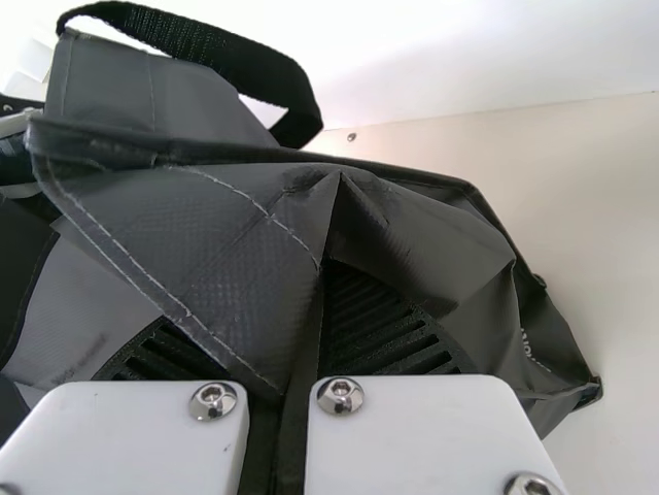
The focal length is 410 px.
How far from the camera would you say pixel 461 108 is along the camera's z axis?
1.620 feet

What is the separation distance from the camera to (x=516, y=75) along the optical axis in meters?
0.410

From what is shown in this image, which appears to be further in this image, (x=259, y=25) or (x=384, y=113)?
(x=384, y=113)

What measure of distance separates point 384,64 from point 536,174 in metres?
0.211

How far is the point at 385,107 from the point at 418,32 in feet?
0.506

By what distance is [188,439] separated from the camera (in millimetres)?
61

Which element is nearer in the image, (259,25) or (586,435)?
(586,435)

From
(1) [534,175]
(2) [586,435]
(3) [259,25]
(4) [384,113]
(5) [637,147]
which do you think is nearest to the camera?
(2) [586,435]

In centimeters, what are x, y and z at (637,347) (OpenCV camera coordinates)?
(23.6, 7.7, 30.7)

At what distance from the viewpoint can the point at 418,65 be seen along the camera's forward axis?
44.9 centimetres

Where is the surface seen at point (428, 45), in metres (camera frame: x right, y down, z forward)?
(0.102, -0.207, 0.415)

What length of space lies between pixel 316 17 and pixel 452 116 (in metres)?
0.204

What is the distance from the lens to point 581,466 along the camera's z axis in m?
0.303

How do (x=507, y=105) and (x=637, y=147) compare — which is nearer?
(x=637, y=147)

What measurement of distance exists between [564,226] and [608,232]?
35 mm

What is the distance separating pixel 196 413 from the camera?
0.064 m

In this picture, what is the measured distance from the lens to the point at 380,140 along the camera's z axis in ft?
1.911

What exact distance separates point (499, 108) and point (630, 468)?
367mm

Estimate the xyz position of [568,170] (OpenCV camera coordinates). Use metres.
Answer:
(0.232, -0.074, 0.390)

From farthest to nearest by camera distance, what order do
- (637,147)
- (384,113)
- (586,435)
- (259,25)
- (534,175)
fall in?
(384,113), (259,25), (534,175), (637,147), (586,435)

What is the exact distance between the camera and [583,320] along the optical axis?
337 mm

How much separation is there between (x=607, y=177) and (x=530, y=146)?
0.277 ft

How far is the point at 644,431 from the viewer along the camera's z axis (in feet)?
0.943
